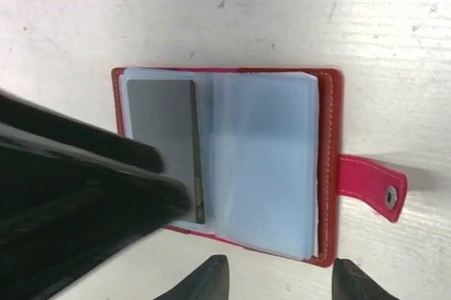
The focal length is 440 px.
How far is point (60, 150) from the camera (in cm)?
13.9
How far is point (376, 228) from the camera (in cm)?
22.3
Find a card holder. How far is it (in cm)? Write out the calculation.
Location: (239, 124)
Endpoints: (259, 250), (260, 69)
Size in the image = √((260 - 259)² + (250 - 69)²) = 181 px
Physical size ≈ 9.9 cm
Depth = focal length × physical size / size in the image = 440 × 9.9 / 181 = 24.1 cm
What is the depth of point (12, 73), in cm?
33.9
